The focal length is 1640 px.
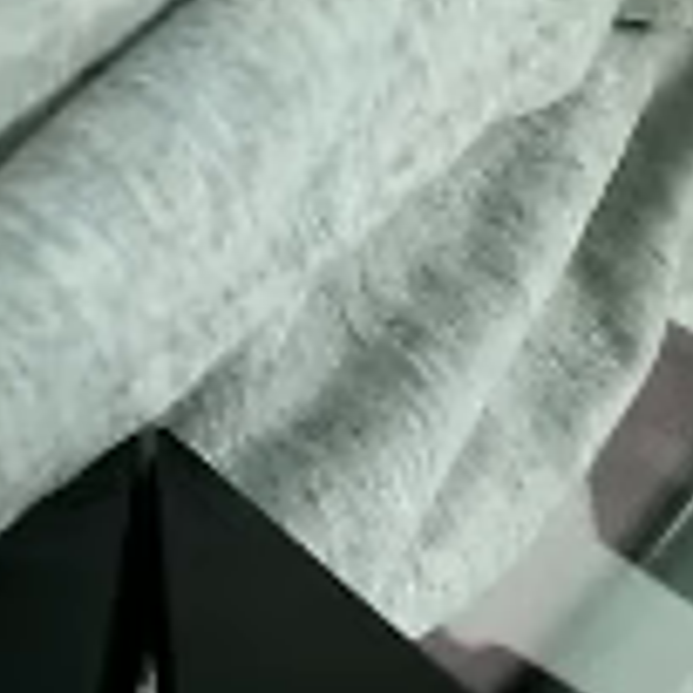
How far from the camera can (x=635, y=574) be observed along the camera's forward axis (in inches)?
16.78

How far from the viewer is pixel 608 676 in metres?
0.434

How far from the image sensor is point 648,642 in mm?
446

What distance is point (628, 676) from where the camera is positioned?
1.460 ft

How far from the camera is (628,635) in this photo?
43.3 cm
